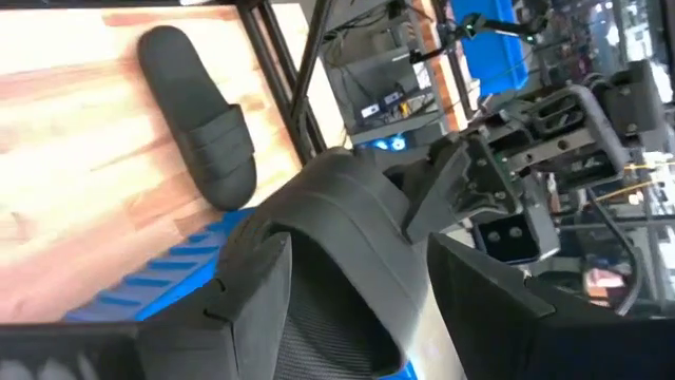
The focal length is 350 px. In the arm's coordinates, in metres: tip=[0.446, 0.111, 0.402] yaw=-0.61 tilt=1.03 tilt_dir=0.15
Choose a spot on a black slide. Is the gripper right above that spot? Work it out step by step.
Black slide: pixel (205, 120)
Going straight down, the gripper lands at: (55, 269)
Gap right in the picture ≈ 0.123 m
Gap up in the picture ≈ 0.202 m
Picture right, in the arm's axes = (cos(yaw), sin(yaw)) = (cos(-0.61), sin(-0.61)) = (0.820, -0.573)
Picture up, in the arm's axes = (-sin(yaw), cos(yaw)) = (0.573, 0.820)
Move = gap right × picture right + gap up × picture up = 0.123 × (0.820, -0.573) + 0.202 × (0.573, 0.820) = (0.217, 0.095) m
New position = tip + move = (0.446, 0.111) + (0.217, 0.095) = (0.663, 0.206) m
Distance to move = √(0.217² + 0.095²) = 0.237 m
Lined up (within 0.02 m)? 0.237 ≥ 0.02, so no
